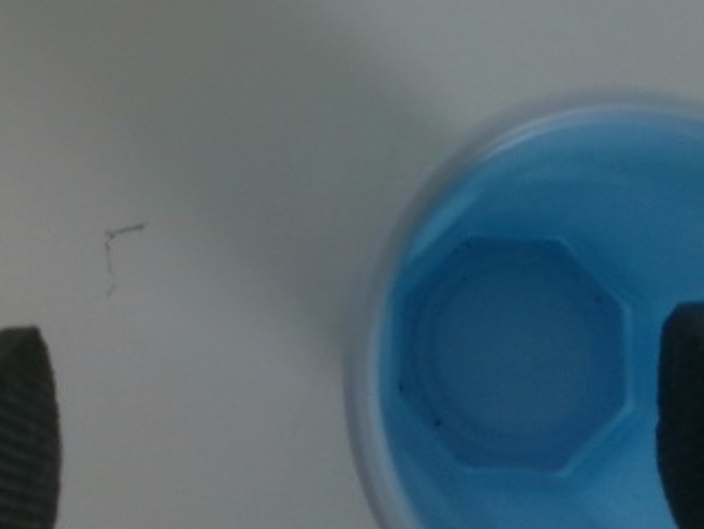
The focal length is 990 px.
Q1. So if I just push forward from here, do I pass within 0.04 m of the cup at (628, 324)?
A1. Nope.

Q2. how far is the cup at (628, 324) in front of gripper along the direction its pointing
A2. 69 mm from the fingertips.

